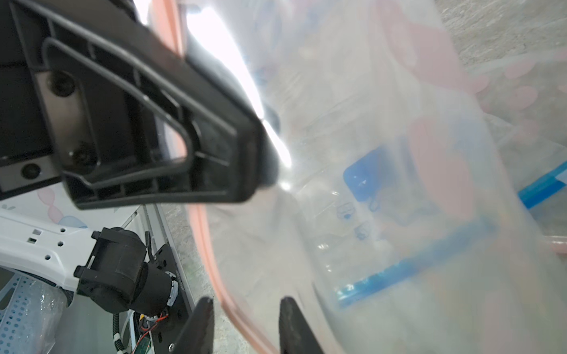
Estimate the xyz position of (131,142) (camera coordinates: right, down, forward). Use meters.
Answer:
(-0.054, -0.012, 0.090)

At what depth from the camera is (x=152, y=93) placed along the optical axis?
60mm

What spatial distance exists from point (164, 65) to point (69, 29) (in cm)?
3.0

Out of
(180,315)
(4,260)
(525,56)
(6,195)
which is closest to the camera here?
(6,195)

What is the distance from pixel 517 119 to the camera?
12.31 inches

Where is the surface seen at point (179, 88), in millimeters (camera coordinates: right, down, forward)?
(-22, -17, 53)

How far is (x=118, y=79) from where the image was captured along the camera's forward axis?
0.061 meters

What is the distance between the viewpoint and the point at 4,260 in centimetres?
29.4

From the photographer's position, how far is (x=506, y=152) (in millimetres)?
300

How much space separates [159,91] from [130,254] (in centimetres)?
37.1

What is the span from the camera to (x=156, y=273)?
0.408 metres

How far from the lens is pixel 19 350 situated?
0.487 metres

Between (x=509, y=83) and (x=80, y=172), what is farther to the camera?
(x=509, y=83)

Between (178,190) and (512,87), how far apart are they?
0.399 meters

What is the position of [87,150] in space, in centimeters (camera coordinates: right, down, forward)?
(-6.7, -0.8, 8.4)

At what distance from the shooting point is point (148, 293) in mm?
387

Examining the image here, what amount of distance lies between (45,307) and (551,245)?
825 mm

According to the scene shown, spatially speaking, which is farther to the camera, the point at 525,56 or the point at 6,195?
the point at 525,56

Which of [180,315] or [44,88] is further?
[180,315]

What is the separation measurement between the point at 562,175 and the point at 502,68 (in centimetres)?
14.7

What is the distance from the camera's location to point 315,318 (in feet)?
0.951

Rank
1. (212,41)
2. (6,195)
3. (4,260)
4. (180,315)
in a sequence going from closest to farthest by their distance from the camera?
1. (212,41)
2. (6,195)
3. (4,260)
4. (180,315)

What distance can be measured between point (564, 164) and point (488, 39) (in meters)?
0.198
